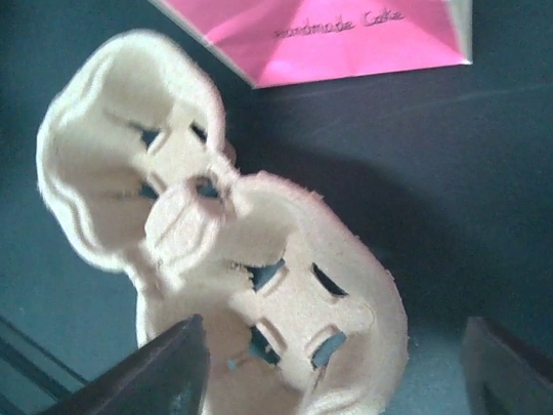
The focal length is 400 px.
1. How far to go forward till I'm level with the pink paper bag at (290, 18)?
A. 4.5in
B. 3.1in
A
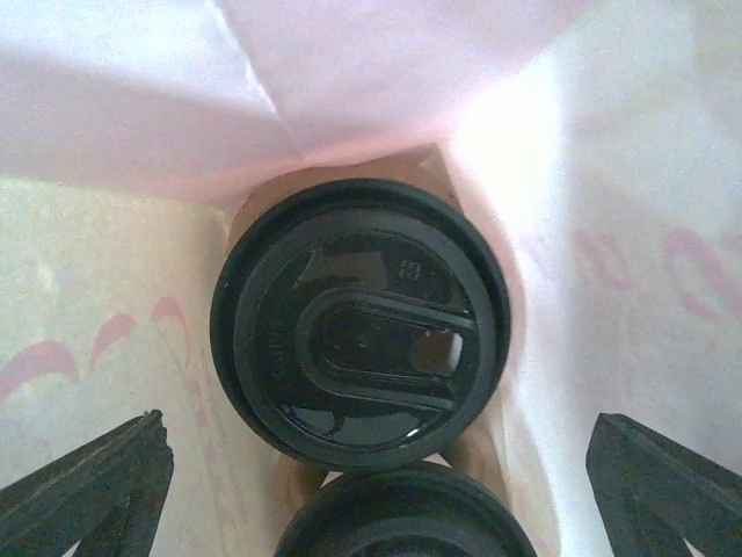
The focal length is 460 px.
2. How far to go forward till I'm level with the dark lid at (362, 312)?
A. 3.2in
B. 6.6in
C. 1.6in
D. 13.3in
C
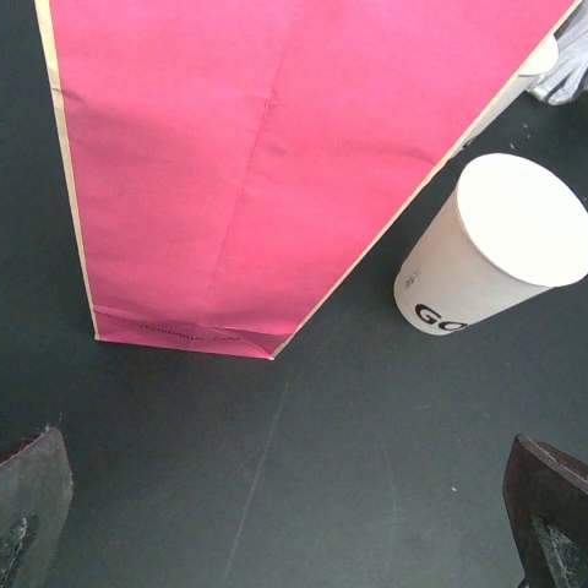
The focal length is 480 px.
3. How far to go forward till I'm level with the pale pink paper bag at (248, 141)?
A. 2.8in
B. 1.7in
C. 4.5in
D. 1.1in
A
